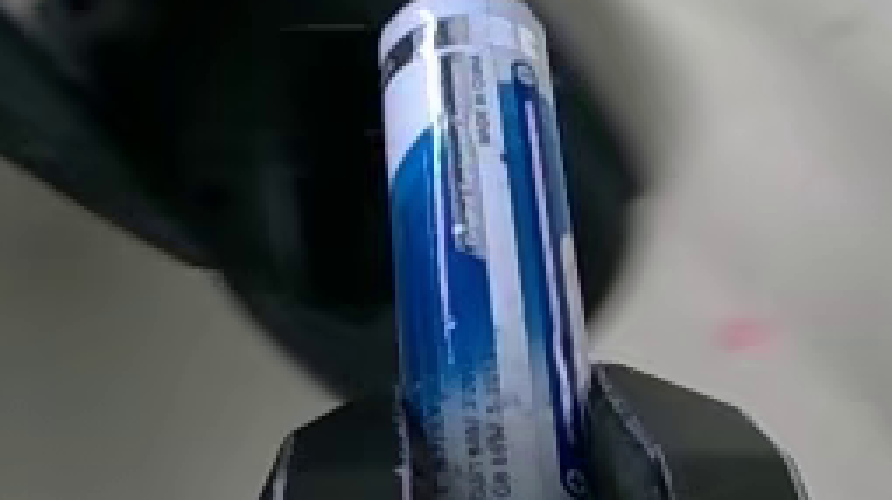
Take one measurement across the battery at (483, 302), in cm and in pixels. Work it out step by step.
True size ≈ 1.4 cm
Endpoints: (396, 310), (577, 295)
Size in pixels = √((577 - 396)² + (310 - 295)²) = 182 px
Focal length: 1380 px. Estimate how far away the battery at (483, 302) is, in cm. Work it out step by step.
Depth = focal length · true size / size in pixels = 1380 · 1.4 / 182 = 10.6 cm
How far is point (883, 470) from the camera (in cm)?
17.6
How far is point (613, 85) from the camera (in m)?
0.204
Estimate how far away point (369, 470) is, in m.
0.082
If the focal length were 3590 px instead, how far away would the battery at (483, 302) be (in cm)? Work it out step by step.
Depth = focal length · true size / size in pixels = 3590 · 1.4 / 182 = 27.6 cm
